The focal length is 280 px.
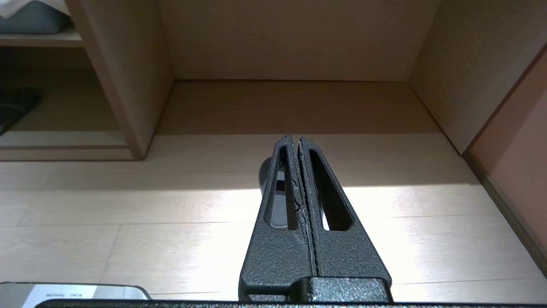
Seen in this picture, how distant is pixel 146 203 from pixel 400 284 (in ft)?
2.48

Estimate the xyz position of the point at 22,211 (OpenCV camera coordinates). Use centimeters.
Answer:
(-74.6, 16.7, 80.8)

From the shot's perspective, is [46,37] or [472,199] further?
[472,199]

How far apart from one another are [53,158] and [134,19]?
0.54 metres

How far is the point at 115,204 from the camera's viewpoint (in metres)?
0.84

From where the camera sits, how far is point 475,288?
703mm

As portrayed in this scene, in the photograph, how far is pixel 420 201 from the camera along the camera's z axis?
88.6cm

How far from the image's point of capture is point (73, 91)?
1101mm

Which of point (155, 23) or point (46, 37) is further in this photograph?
point (155, 23)

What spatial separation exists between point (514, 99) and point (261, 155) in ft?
2.66

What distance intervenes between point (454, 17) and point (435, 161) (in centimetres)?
56.0

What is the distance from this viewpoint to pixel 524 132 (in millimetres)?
794

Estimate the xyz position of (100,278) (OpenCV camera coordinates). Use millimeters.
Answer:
(-431, 306, 675)

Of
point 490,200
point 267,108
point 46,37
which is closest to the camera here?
point 46,37

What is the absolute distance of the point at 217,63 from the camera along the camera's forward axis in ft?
4.16

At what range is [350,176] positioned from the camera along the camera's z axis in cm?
94.8

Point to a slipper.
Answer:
[278, 210]

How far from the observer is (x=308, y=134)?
101.5 cm
